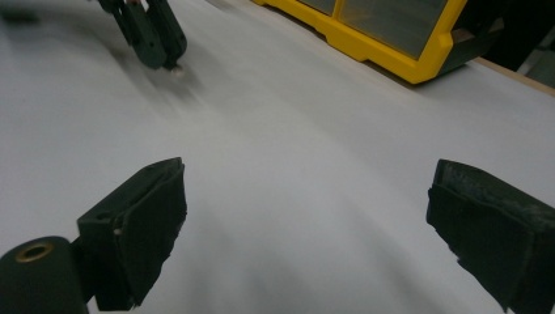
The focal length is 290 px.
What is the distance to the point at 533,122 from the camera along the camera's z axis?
27.2 cm

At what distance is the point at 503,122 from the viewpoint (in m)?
0.264

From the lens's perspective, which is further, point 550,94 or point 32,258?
point 550,94

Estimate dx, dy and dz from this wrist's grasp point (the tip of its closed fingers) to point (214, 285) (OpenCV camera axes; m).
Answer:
(-0.037, 0.050, 0.012)

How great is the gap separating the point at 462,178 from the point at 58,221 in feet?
0.558

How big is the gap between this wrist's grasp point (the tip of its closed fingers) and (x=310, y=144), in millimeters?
94

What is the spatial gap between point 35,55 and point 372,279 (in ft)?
1.013

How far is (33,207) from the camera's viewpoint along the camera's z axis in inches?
5.52

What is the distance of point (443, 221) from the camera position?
8.6cm

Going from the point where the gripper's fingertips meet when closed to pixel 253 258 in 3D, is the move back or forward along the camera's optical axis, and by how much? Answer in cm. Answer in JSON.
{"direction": "forward", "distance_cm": 2.4}

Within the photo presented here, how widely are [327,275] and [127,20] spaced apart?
0.651 ft

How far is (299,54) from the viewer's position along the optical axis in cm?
31.4

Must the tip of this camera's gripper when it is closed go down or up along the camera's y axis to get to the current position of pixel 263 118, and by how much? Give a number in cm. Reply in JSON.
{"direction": "up", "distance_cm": 3.6}

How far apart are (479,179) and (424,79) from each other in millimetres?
226

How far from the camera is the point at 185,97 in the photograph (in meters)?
0.225

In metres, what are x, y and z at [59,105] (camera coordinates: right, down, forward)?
(-0.153, -0.036, 0.199)

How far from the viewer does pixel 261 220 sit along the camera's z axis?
0.152 meters

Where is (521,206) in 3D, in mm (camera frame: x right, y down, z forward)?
(56, 11, 64)

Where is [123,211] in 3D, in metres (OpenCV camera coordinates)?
(-0.034, 0.012, 0.063)

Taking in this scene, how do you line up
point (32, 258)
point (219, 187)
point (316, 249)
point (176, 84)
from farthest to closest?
point (176, 84), point (219, 187), point (316, 249), point (32, 258)

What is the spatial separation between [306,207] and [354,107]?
121mm

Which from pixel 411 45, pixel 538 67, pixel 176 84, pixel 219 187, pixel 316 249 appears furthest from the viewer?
pixel 538 67

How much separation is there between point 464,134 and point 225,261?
0.732 ft

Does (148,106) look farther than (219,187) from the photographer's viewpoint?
Yes

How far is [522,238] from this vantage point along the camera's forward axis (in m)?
0.061

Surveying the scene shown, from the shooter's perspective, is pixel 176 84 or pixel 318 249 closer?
pixel 318 249

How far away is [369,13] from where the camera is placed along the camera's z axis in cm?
29.9
